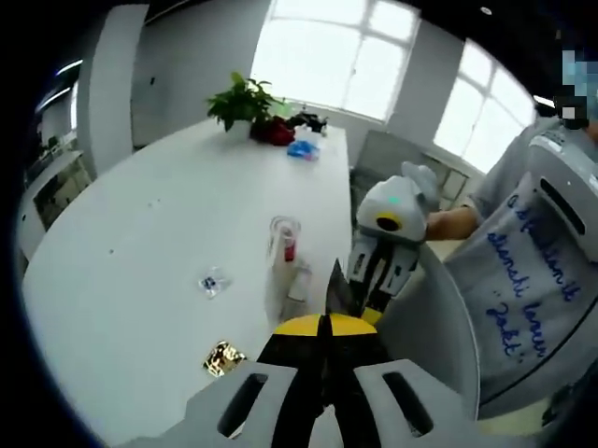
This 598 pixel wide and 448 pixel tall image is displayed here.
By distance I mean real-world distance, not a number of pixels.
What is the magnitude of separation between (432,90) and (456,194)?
141.5 cm

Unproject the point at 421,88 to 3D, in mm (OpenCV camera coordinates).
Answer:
(1198, -1637, 1607)

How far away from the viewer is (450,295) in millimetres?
244

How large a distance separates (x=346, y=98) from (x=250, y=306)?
2.325 m

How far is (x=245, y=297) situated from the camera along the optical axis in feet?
1.085

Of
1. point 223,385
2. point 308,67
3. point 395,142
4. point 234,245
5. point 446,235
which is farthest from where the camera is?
point 308,67

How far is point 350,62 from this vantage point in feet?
5.219

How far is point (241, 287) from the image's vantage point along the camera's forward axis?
343 mm

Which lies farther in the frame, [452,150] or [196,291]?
[452,150]

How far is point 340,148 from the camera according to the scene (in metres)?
1.136

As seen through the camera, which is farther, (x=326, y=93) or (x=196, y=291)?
(x=326, y=93)

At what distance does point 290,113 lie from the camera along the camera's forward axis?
1.372 meters

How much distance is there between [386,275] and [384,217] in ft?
0.232

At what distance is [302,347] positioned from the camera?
0.073 metres

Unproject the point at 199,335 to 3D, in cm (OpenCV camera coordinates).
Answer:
(-19.7, 17.5, 25.1)

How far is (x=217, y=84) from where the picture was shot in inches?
65.78

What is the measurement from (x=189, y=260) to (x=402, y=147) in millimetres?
1550
